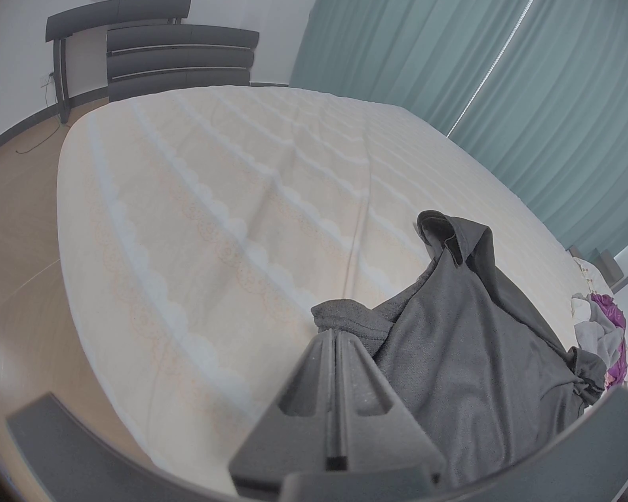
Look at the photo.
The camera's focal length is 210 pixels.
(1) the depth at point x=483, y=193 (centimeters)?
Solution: Roughly 50 centimeters from the viewpoint.
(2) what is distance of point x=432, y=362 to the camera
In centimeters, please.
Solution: Point x=432, y=362 sits about 13 centimeters away.
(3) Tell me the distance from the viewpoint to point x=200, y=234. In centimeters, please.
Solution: Around 16 centimeters.
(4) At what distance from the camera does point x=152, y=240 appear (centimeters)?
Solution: Approximately 14 centimeters.
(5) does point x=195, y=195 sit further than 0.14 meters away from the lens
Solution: yes
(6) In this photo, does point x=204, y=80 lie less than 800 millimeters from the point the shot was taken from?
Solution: no
